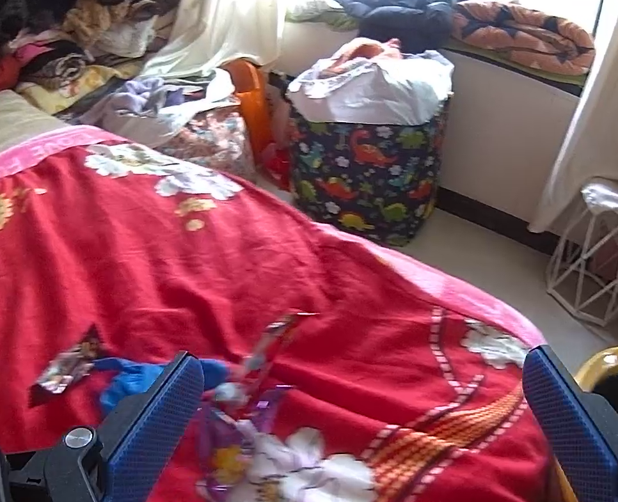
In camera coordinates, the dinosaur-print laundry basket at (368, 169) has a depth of 115.5 cm.
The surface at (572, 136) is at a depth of 99.7 cm.
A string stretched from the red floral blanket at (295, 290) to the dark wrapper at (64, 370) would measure 19.7 cm.
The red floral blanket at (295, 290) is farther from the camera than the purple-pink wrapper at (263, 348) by 7.7 cm.
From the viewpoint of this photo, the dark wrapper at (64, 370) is 21.0 cm away.
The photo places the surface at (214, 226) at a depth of 38.9 cm.
